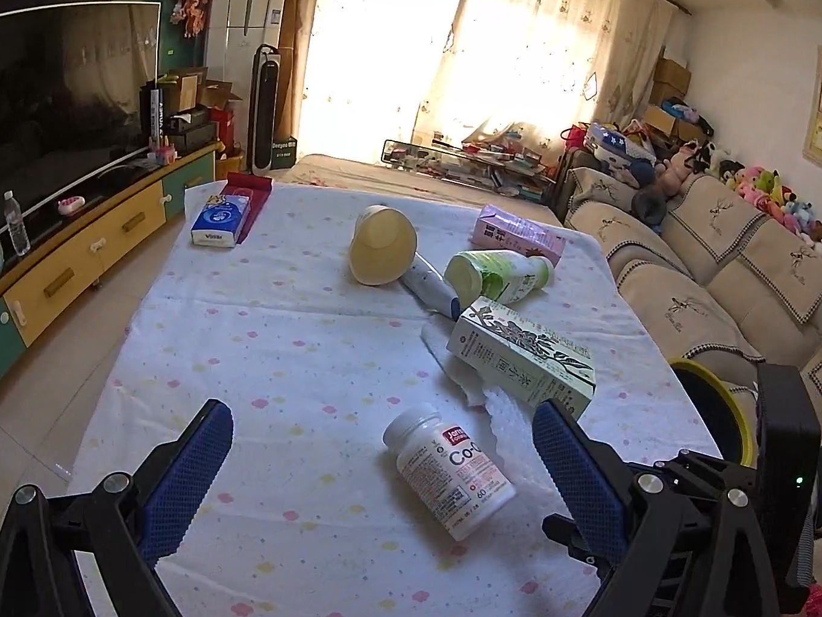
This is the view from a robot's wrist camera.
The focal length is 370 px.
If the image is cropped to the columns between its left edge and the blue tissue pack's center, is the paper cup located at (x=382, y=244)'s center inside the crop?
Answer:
no
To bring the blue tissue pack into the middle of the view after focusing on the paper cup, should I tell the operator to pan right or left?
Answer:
left
